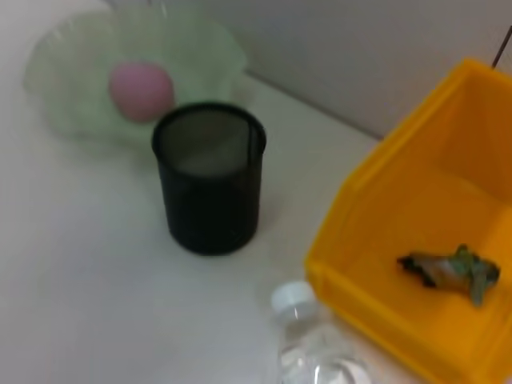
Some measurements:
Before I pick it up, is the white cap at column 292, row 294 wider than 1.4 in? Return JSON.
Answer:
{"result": false}
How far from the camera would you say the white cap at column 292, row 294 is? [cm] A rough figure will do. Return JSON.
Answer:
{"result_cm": 35}
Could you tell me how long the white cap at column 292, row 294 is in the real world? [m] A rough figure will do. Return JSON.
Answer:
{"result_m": 0.03}
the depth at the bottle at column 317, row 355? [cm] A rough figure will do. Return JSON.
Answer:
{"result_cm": 35}
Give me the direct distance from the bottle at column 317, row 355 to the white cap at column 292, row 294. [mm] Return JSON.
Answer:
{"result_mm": 48}
